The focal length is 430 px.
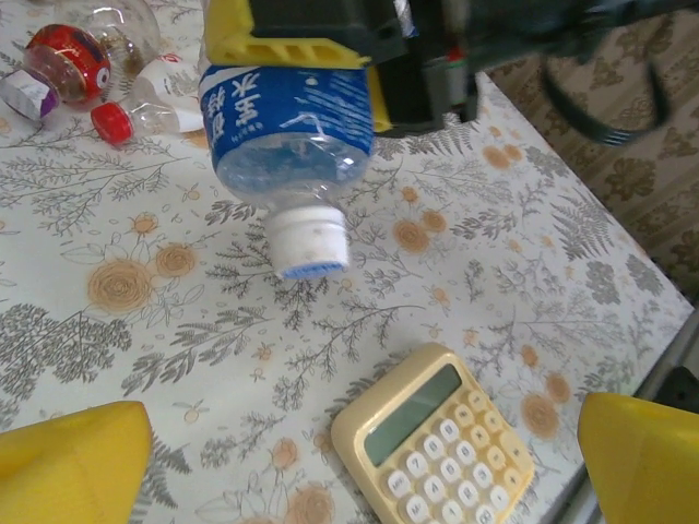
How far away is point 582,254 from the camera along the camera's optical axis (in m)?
0.525

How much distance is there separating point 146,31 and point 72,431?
0.460 meters

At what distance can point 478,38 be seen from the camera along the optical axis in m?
0.149

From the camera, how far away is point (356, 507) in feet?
0.924

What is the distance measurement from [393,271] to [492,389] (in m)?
0.135

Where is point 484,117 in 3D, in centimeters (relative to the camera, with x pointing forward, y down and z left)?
(60.0, -20.6, -18.6)

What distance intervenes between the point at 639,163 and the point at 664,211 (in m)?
0.079

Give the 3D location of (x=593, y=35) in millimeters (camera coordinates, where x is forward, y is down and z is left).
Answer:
(154, -83, -88)

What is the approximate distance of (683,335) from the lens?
51.9 cm

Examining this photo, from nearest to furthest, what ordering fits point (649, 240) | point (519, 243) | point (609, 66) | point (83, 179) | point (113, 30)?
point (83, 179)
point (113, 30)
point (519, 243)
point (609, 66)
point (649, 240)

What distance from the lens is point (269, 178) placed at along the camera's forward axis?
165 mm

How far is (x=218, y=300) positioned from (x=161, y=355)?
0.056m

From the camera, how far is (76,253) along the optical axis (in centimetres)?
29.5

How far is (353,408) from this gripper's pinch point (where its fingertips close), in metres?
0.214

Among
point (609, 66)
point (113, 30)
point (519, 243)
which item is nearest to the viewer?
point (113, 30)

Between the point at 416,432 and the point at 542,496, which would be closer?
the point at 416,432

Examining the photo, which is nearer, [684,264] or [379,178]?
[379,178]

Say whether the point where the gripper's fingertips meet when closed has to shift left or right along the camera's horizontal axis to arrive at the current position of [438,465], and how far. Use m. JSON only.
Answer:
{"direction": "right", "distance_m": 0.057}

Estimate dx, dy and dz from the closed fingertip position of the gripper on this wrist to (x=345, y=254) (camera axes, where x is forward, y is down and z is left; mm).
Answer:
(68, -37, 5)

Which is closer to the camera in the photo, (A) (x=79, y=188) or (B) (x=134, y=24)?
(A) (x=79, y=188)

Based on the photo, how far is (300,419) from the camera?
29.7 centimetres

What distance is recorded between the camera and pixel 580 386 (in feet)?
1.352

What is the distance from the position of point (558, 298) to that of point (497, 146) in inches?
8.91

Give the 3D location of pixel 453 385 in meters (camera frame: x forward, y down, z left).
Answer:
(0.334, 0.097, -0.079)

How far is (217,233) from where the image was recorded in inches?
13.61

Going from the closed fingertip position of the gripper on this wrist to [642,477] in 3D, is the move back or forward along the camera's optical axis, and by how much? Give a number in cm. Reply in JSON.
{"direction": "back", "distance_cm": 2.0}

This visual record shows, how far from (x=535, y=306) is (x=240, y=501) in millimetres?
336
